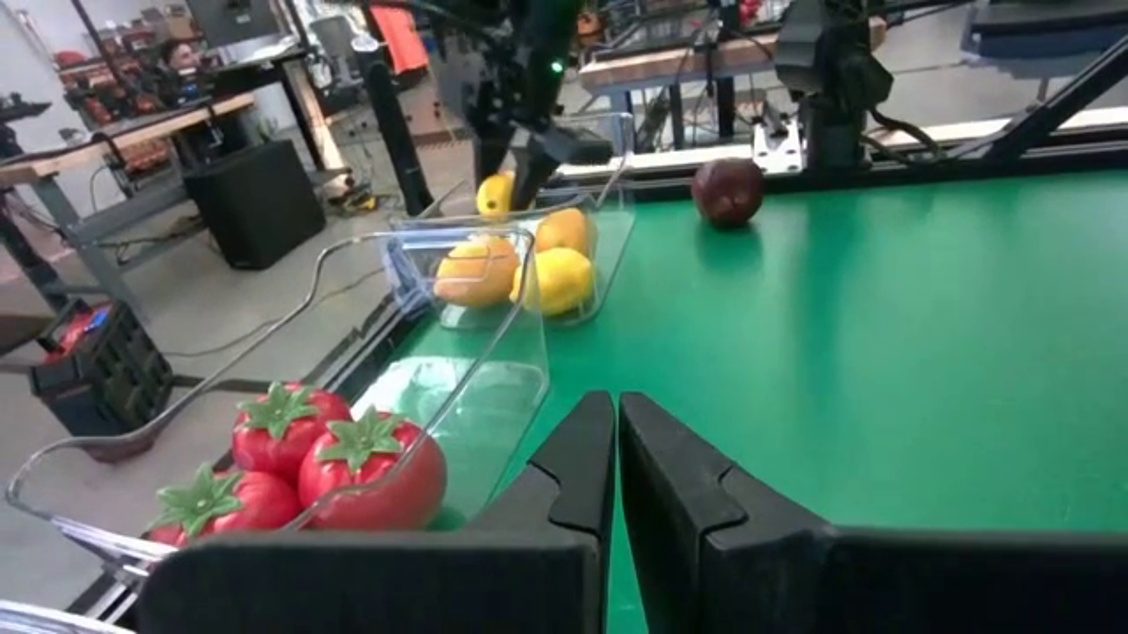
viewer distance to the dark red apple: 52.6cm.
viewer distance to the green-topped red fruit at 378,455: 27.6cm.
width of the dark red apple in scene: 6.4cm.
